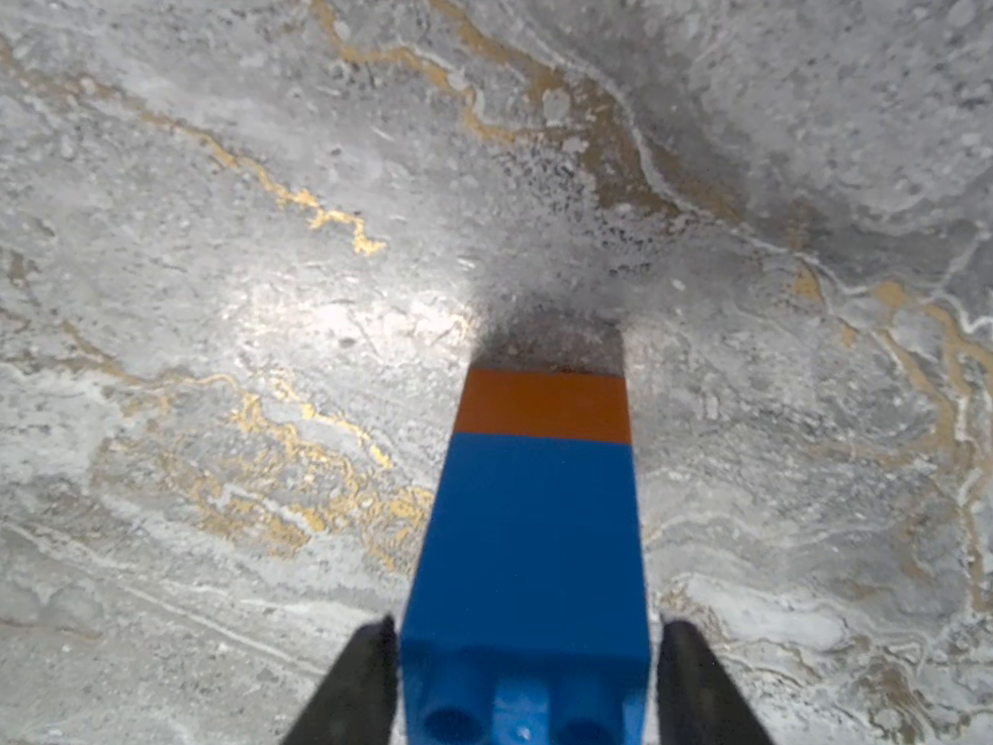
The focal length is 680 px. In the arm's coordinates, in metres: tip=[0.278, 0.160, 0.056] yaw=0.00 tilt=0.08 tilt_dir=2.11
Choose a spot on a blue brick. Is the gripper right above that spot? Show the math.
Blue brick: at (525, 576)
Going straight down, the gripper lands at: (535, 665)
Gap right in the picture ≈ -0.001 m
Gap up in the picture ≈ 0.013 m
Picture right, in the arm's axes = (cos(yaw), sin(yaw)) = (cos(0.00), sin(0.00)) = (1.000, 0.000)
Picture up, in the arm's axes = (-sin(yaw), cos(yaw)) = (0.000, 1.000)
Move = gap right * picture right + gap up * picture up = -0.001 * (1.000, 0.000) + 0.013 * (0.000, 1.000) = (-0.001, 0.013) m
Target = tip + move = (0.278, 0.160) + (-0.001, 0.013) = (0.277, 0.173) m
Length of the move = sqrt((-0.001)^2 + 0.013^2) = 0.013 m
Lined up (within 0.02 m)? 0.013 < 0.02, so yes
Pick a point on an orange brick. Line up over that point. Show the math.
Orange brick: at (542, 402)
Going straight down, the gripper lands at: (535, 665)
Gap right in the picture ≈ 0.000 m
Gap up in the picture ≈ 0.015 m
Picture right, in the arm's axes = (cos(yaw), sin(yaw)) = (cos(0.00), sin(0.00)) = (1.000, 0.000)
Picture up, in the arm's axes = (-sin(yaw), cos(yaw)) = (0.000, 1.000)
Move = gap right * picture right + gap up * picture up = 0.000 * (1.000, 0.000) + 0.015 * (0.000, 1.000) = (0.000, 0.015) m
Target = tip + move = (0.278, 0.160) + (0.000, 0.015) = (0.278, 0.175) m
Length of the move = sqrt(0.000^2 + 0.015^2) = 0.015 m
Lined up already (within 0.02 m)? 0.015 < 0.02, so yes
